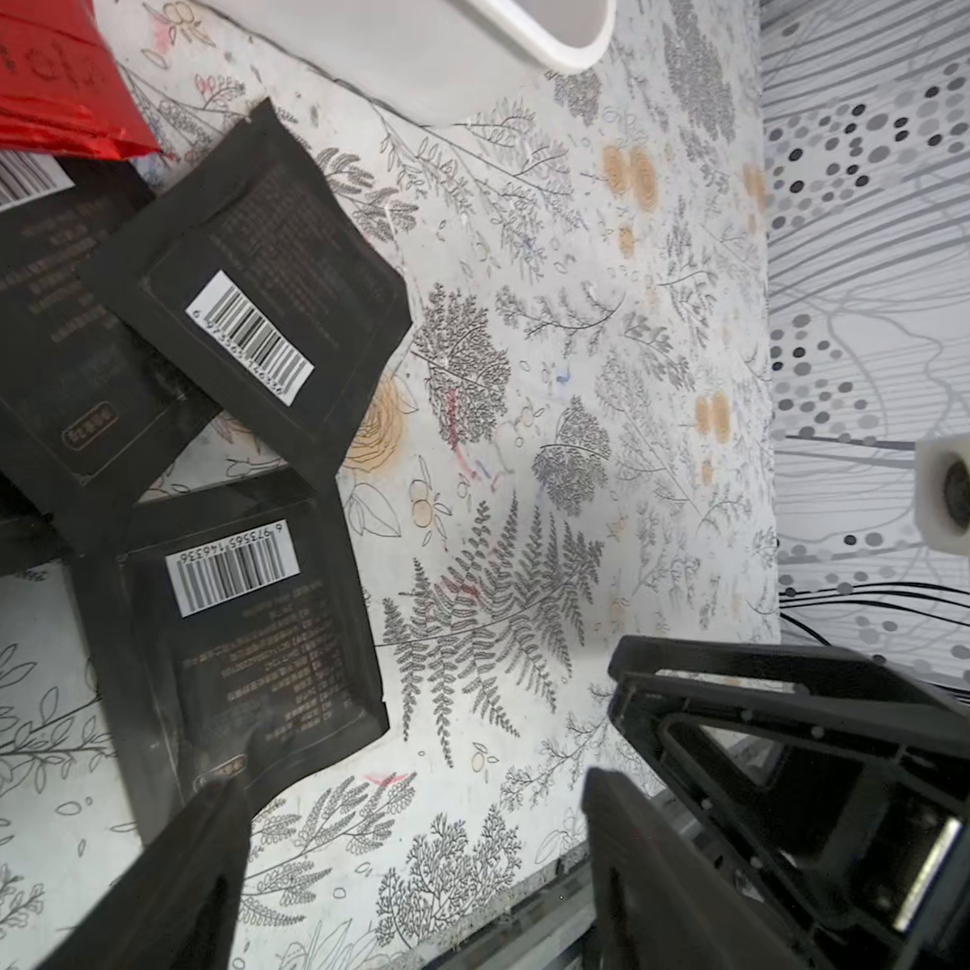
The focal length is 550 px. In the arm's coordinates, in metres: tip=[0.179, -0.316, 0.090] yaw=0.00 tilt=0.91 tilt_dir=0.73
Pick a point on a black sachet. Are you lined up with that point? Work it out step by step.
Black sachet: pixel (249, 656)
Spot straight below the gripper: (215, 704)
Gap right in the image ≈ 0.009 m
Gap up in the image ≈ 0.011 m
Image right, in the arm's axes = (cos(yaw), sin(yaw)) = (cos(0.00), sin(0.00)) = (1.000, 0.000)
Image up, in the arm's axes = (-sin(yaw), cos(yaw)) = (0.000, 1.000)
Move = gap right * image right + gap up * image up = 0.009 * (1.000, 0.000) + 0.011 * (0.000, 1.000) = (0.009, 0.011) m
Goal = tip + move = (0.179, -0.316) + (0.009, 0.011) = (0.188, -0.305) m
Distance to move = sqrt(0.009^2 + 0.011^2) = 0.014 m
Lined up (within 0.02 m)? 0.014 < 0.02, so yes
